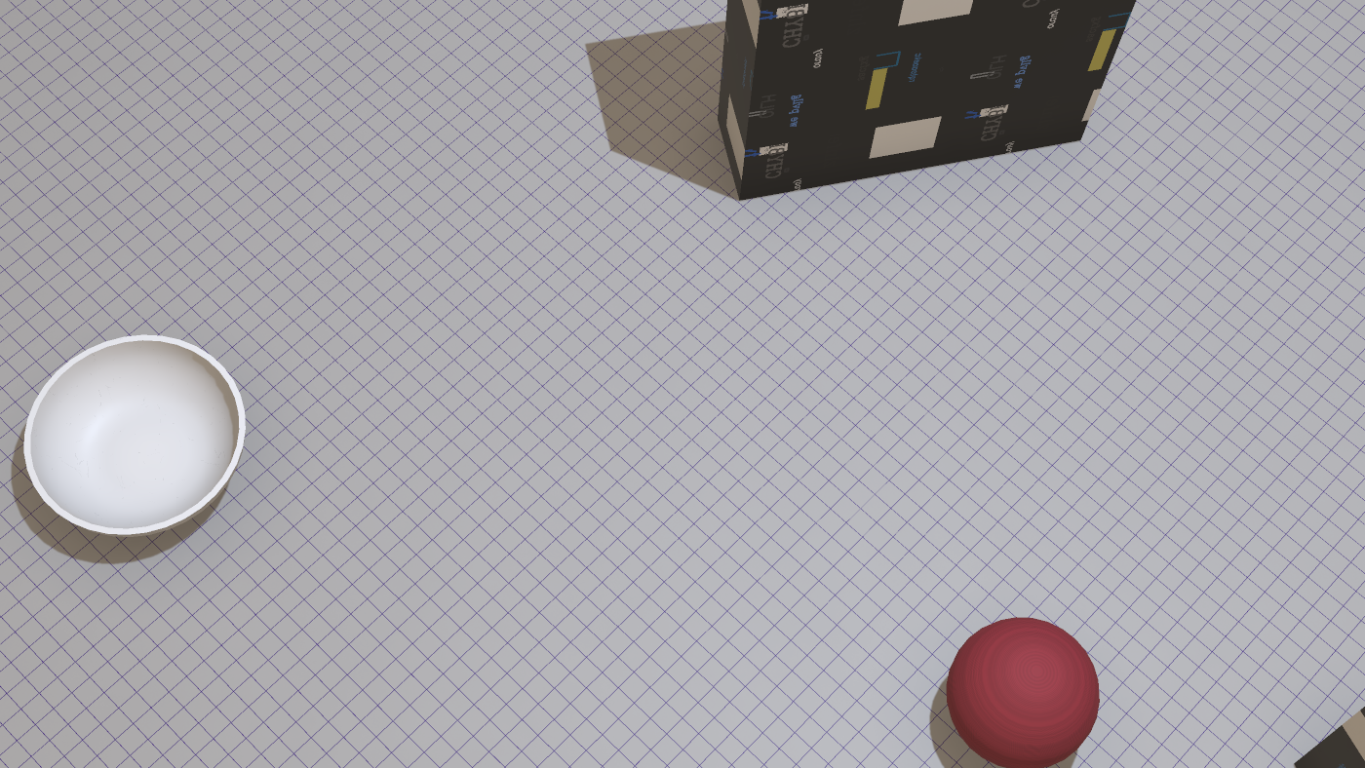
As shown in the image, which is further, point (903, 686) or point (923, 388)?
point (923, 388)

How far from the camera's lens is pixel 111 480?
36.98 inches

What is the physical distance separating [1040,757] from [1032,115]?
0.34 meters

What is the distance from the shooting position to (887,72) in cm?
94.0

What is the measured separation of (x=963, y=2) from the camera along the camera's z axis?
90.1 cm

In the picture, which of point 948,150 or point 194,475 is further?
point 948,150

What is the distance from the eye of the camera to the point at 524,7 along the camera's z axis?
107.0 centimetres

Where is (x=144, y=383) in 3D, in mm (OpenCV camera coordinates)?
(-263, 0, 956)

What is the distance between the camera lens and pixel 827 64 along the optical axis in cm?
92.3

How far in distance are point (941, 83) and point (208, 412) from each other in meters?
0.39

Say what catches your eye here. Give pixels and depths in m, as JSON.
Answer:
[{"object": "ball", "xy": [1023, 693], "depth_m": 0.843}]

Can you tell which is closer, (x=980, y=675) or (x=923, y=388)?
(x=980, y=675)

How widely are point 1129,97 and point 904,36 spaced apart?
0.20 m

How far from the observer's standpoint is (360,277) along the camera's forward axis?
99.5 cm

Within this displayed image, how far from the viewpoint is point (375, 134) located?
3.387 feet

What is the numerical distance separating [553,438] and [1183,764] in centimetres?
33.5

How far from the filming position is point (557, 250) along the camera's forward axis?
1005 mm

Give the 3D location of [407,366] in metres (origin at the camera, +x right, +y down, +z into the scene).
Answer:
(-0.138, -0.009, 0.974)
